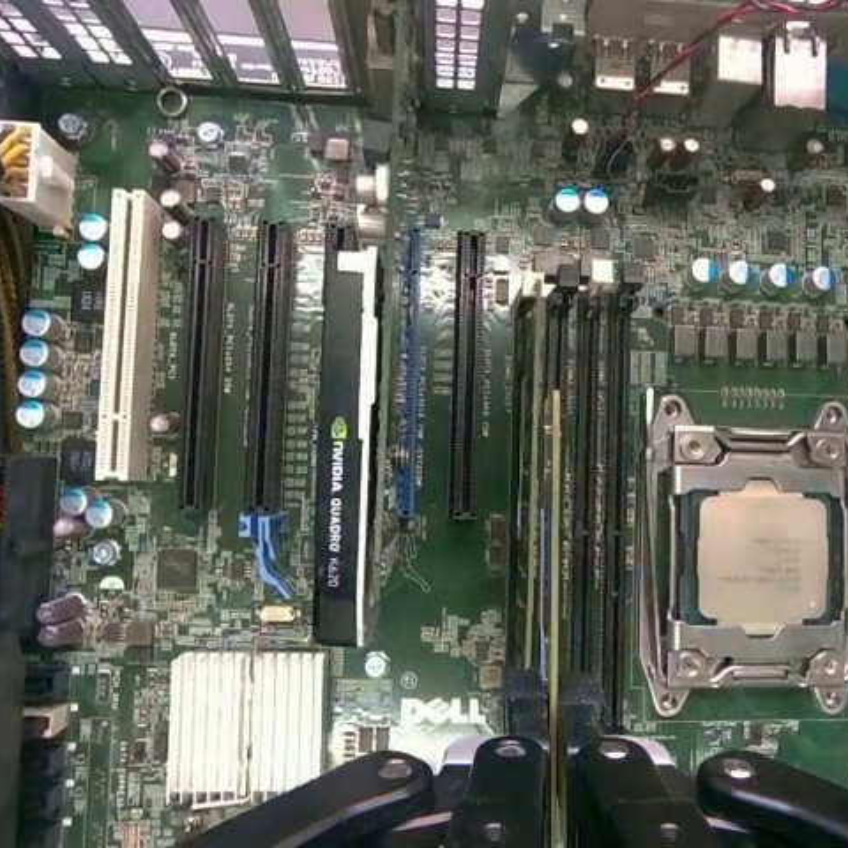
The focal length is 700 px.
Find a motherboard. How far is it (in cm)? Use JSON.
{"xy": [659, 472], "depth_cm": 22.7}
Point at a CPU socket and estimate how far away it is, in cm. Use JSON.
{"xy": [755, 587], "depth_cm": 22.2}
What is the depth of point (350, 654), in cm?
21.7
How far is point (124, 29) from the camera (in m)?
0.191
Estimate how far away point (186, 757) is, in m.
0.202
